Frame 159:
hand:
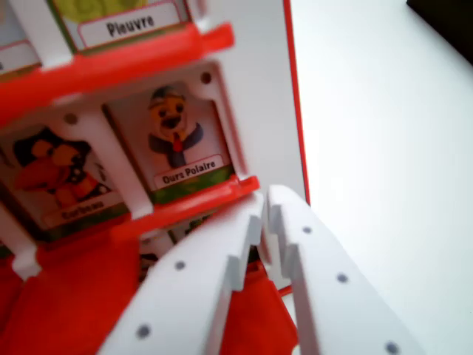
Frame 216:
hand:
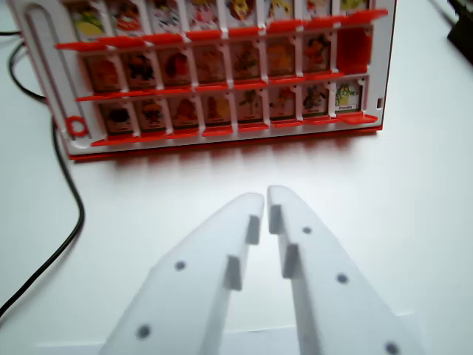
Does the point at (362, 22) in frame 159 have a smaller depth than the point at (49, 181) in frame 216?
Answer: yes
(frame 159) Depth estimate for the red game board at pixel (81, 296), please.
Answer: approximately 55 mm
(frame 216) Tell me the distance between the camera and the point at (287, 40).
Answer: approximately 220 mm
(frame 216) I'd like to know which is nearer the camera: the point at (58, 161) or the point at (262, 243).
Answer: the point at (262, 243)
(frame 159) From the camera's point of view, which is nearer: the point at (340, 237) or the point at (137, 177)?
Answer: the point at (137, 177)
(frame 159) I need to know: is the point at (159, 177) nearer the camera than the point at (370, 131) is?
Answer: yes
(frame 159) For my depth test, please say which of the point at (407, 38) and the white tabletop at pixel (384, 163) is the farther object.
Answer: the point at (407, 38)
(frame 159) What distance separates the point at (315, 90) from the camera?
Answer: approximately 145 mm
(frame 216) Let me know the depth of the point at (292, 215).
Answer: approximately 87 mm
